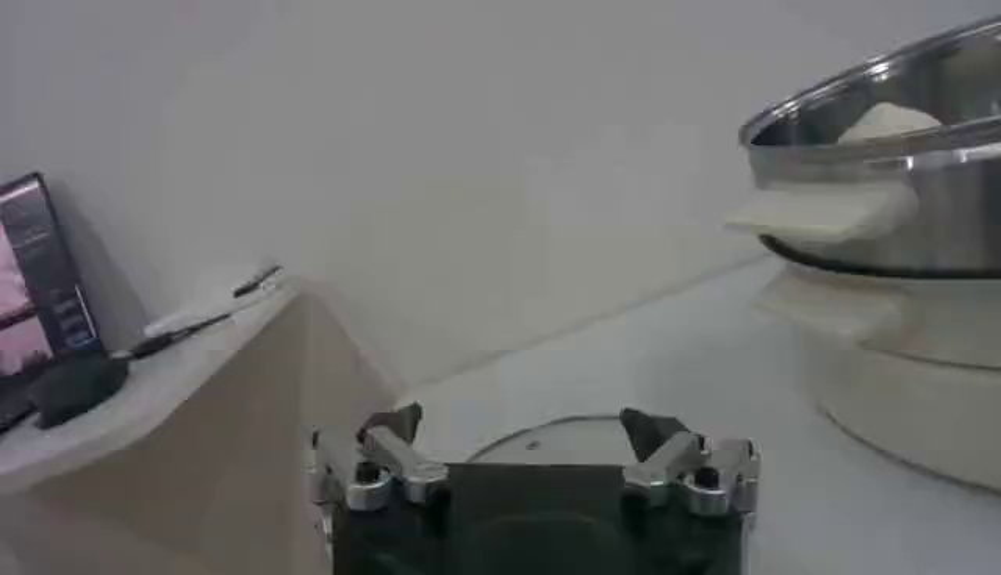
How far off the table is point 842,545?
0.0 cm
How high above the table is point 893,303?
13.5 cm
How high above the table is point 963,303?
13.2 cm
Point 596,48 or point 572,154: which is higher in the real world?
point 596,48
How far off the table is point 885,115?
19.3 cm
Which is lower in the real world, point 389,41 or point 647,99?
point 647,99
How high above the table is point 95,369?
22.9 cm
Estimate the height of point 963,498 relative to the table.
0.0 cm
